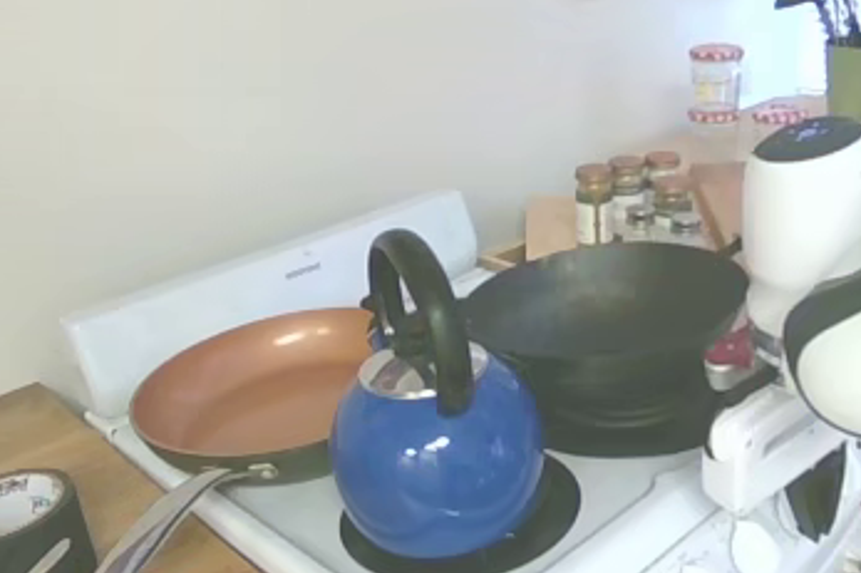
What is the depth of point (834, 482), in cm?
74.3
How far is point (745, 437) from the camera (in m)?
0.642
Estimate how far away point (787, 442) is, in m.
0.673
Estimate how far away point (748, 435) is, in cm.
64.3
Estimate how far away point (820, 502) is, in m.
0.741
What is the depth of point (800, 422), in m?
0.678
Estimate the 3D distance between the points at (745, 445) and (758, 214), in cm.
15.6
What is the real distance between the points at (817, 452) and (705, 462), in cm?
9.0
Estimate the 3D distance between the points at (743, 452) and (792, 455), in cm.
5.7
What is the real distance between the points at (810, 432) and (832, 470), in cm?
6.9
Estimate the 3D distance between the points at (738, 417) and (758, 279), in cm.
9.6
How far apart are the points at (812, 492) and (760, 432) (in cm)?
11.6
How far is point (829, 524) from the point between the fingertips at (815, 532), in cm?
1.8
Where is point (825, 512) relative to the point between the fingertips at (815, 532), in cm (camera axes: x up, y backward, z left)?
2.2, 2.5, 0.0
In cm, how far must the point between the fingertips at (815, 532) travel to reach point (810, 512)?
4.2
